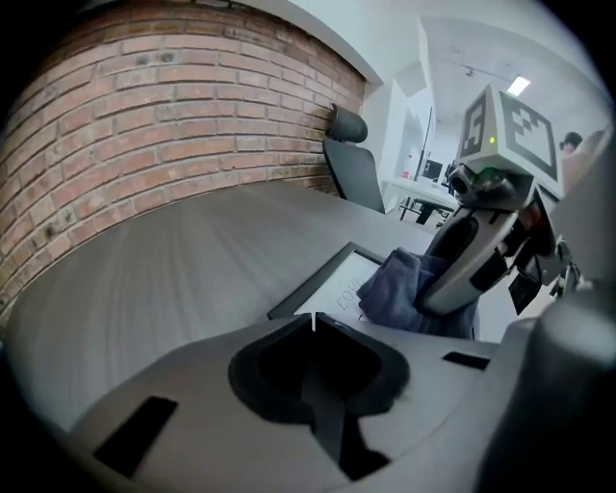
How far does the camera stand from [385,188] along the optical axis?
1.008 m

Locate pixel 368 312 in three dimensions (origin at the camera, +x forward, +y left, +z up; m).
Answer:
(0.120, -0.052, -0.062)

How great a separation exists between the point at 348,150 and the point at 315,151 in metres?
0.172

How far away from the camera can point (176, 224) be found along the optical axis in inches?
9.45

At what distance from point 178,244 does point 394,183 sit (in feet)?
3.982

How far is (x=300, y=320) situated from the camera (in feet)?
0.320

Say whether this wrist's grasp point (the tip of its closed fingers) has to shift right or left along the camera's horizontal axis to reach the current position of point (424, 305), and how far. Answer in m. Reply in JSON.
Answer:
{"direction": "right", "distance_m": 0.085}

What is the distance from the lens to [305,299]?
13.5 centimetres

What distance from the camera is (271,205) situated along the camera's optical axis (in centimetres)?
34.4

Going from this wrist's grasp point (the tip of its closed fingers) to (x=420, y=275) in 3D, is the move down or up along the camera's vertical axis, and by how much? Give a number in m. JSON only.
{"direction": "up", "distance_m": 0.026}

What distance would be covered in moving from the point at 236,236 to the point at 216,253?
0.048m

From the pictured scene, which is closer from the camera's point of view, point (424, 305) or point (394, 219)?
point (424, 305)

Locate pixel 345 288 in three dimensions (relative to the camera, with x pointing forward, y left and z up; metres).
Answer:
(0.150, -0.037, -0.048)

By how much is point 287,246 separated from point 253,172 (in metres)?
0.435

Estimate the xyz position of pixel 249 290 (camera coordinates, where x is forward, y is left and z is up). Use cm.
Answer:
(14.5, 6.5, -5.0)

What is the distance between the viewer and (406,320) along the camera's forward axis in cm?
10.0

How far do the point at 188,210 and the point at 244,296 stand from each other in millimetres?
321

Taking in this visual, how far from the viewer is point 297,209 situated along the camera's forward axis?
0.332 meters

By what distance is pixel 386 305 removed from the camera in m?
0.107

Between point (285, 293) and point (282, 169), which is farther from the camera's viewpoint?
point (282, 169)

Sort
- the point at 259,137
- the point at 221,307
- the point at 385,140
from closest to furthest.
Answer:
the point at 221,307 < the point at 259,137 < the point at 385,140

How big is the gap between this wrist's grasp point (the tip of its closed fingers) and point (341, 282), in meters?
0.055

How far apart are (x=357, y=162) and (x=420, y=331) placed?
80.4 cm

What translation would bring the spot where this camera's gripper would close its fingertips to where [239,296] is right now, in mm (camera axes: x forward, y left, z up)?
(27, 82, -1)

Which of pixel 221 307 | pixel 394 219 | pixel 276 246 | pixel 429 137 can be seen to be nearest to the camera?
pixel 221 307

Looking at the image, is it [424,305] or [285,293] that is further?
[285,293]

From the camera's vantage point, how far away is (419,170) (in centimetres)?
143.5
